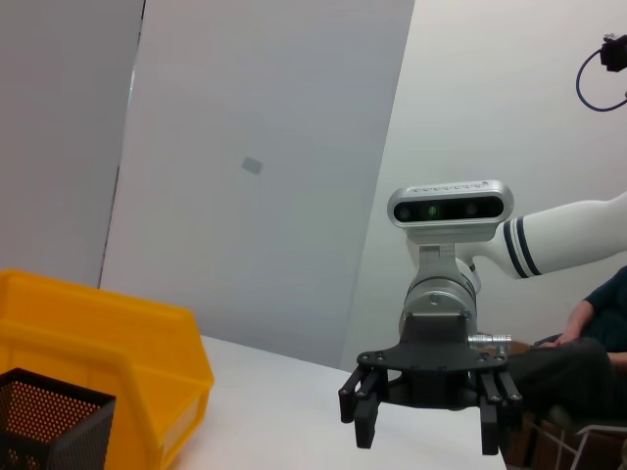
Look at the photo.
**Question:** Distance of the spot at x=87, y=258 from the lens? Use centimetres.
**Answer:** Close to 89.0 cm.

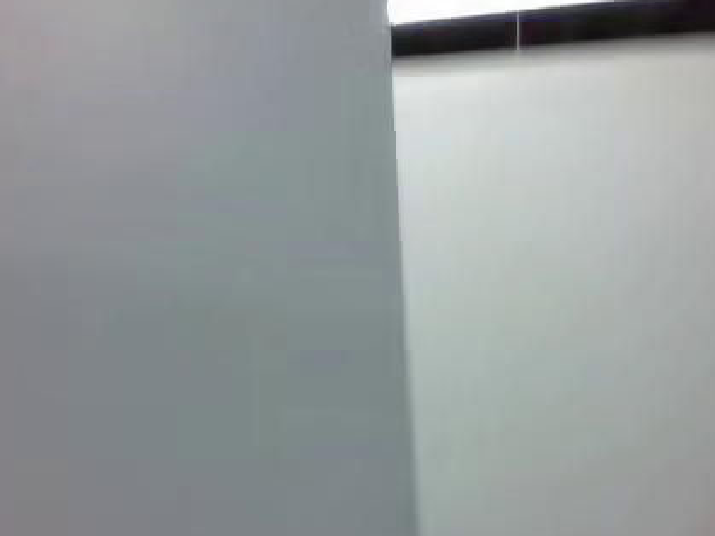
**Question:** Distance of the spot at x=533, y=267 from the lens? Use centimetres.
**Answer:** Close to 186.0 cm.

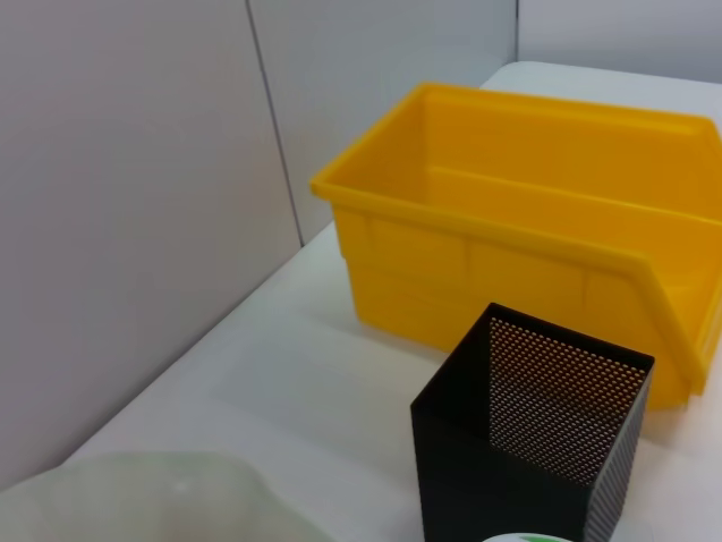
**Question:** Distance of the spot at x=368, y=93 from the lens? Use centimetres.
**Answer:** Close to 56.9 cm.

